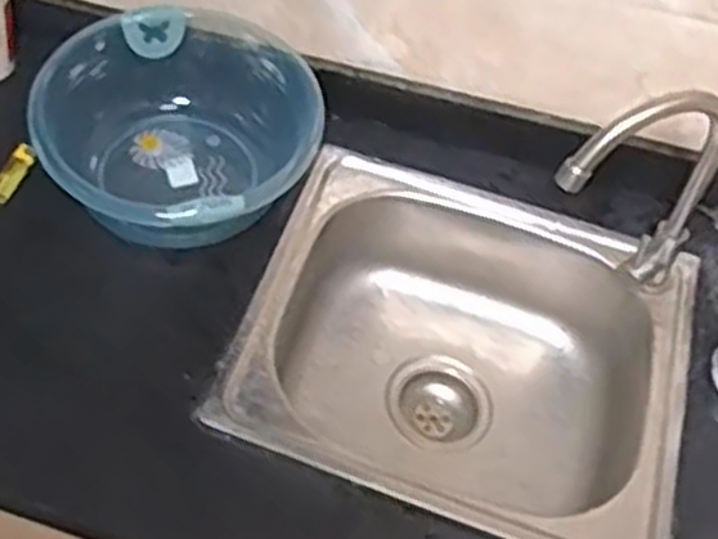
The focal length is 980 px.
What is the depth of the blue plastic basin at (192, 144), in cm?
101.5
